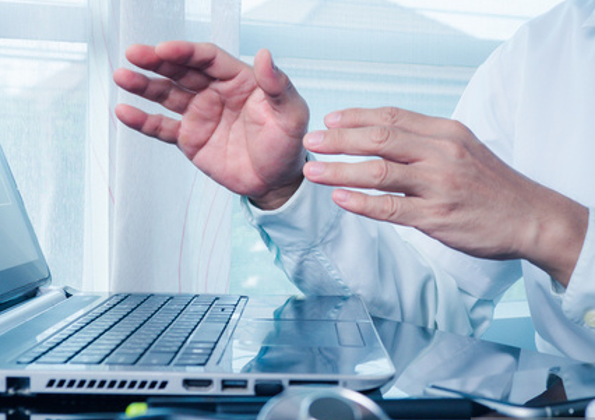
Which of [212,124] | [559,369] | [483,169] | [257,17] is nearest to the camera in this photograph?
[559,369]

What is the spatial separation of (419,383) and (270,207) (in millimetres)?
342

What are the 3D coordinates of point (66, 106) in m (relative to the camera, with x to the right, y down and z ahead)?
(-0.40, -0.18, 1.13)

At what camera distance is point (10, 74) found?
1083 mm

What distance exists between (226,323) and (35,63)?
29.0 inches

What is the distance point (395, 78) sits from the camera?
4.80 feet

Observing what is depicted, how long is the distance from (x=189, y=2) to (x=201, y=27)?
5 cm

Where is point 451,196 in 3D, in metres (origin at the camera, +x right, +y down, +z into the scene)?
(0.13, -0.01, 0.59)

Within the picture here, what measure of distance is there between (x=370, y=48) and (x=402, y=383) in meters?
1.07

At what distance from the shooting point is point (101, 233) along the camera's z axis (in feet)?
3.82

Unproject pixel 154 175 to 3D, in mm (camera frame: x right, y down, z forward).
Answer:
(-249, -61, 1135)

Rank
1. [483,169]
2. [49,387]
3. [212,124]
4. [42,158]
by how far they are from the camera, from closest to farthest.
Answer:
1. [49,387]
2. [483,169]
3. [212,124]
4. [42,158]

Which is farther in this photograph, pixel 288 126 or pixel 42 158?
pixel 42 158

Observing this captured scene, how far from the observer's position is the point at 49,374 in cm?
38

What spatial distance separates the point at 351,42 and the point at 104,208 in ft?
2.06

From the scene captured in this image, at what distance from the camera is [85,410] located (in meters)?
0.38

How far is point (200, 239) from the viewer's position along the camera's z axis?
3.92ft

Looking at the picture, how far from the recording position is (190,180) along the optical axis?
3.88 ft

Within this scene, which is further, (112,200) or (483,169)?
(112,200)

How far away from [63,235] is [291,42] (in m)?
0.60

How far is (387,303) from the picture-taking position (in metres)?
0.82

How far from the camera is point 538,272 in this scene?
88 centimetres

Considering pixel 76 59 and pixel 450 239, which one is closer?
pixel 450 239
